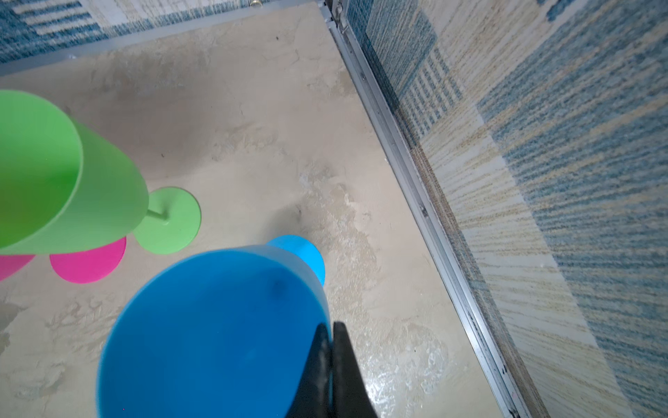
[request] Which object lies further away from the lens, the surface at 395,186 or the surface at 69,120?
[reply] the surface at 395,186
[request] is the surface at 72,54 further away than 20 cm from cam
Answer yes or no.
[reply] yes
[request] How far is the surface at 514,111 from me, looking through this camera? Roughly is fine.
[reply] roughly 21 cm
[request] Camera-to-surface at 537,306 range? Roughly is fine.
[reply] roughly 26 cm
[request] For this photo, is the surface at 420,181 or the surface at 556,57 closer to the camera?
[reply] the surface at 556,57
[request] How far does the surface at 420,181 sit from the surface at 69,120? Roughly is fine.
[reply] roughly 38 cm
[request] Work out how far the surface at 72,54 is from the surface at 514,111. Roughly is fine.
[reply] roughly 54 cm
